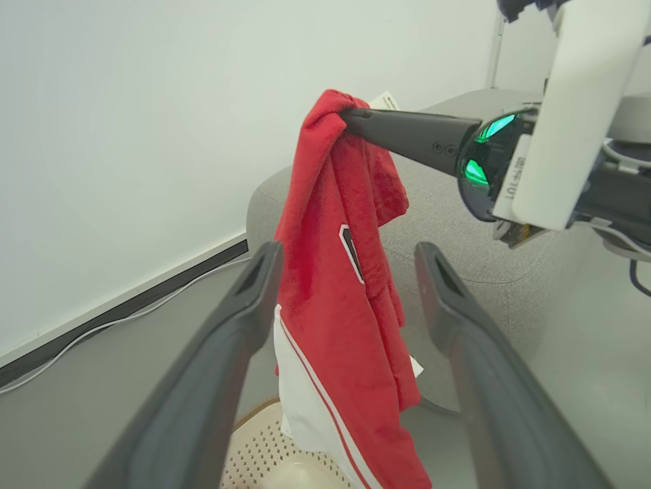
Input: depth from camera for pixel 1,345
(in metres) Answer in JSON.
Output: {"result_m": 0.65}
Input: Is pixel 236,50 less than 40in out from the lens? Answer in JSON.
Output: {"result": true}
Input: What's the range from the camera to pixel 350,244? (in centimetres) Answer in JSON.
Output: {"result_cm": 20}
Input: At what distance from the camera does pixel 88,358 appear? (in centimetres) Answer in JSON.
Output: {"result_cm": 71}
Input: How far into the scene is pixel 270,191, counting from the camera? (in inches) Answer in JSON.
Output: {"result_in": 25}
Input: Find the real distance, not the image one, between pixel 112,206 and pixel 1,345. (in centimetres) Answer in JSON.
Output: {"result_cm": 35}
